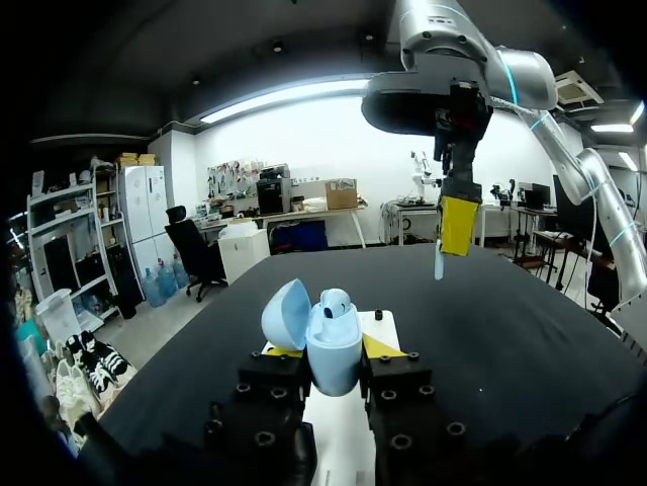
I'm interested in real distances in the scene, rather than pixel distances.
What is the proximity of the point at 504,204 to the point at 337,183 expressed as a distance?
2.30 meters

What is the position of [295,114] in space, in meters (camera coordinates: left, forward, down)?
(0.652, 2.714, -2.140)

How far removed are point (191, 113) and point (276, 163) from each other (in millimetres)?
1911

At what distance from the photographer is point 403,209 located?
2097mm

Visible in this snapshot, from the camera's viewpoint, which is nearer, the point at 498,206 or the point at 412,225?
the point at 498,206

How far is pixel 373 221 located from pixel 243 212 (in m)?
1.99

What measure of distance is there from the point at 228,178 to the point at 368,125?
2.35 metres

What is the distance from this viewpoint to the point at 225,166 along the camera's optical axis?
298.3 centimetres

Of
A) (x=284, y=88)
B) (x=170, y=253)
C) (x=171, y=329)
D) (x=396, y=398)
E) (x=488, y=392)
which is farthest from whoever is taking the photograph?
(x=170, y=253)

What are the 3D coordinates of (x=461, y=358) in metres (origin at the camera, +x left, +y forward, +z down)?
(-0.136, 0.188, 0.115)

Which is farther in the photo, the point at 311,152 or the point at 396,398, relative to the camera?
the point at 311,152

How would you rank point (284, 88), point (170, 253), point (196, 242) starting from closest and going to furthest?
point (196, 242), point (284, 88), point (170, 253)

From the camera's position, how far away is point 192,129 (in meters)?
2.74

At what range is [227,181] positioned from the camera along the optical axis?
3.05m

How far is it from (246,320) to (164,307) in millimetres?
2592

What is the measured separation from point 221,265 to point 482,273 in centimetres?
247.9

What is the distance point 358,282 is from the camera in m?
0.42

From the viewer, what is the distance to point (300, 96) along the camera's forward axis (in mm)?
2591

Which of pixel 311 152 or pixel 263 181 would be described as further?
pixel 311 152

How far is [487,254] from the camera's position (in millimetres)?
484

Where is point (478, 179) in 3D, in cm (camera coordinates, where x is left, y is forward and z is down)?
(-209.1, 254.0, -112.1)

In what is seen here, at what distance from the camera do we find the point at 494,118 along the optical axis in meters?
2.29

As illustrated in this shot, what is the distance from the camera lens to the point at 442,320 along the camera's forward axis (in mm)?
264
